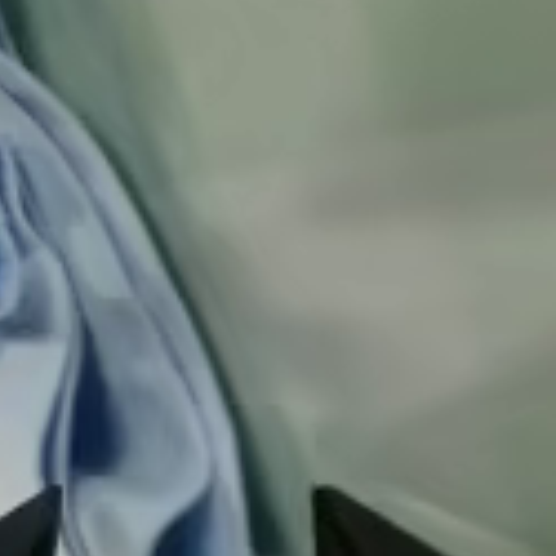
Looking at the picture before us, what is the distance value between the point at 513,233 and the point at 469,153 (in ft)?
0.038

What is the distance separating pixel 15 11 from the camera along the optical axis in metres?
0.187

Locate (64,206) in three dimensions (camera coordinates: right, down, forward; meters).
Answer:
(-0.038, -0.013, 0.181)

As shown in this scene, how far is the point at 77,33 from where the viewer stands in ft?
0.583

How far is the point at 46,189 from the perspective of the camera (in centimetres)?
18.1

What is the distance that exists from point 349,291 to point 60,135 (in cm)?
6.0

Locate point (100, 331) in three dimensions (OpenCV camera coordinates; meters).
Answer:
(-0.033, 0.010, 0.184)

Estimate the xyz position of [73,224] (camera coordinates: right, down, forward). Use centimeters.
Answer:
(-3.7, -1.0, 18.1)

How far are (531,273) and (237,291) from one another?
0.055 meters

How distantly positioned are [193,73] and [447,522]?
0.081 metres

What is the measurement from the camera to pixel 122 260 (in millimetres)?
179

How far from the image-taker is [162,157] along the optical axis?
6.88 inches

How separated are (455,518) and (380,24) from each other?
2.93 inches

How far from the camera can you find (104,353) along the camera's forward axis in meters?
0.185

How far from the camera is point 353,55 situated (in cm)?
14.1

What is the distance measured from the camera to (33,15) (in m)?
0.184

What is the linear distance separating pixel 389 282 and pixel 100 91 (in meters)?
0.065

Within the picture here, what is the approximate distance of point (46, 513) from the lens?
175mm
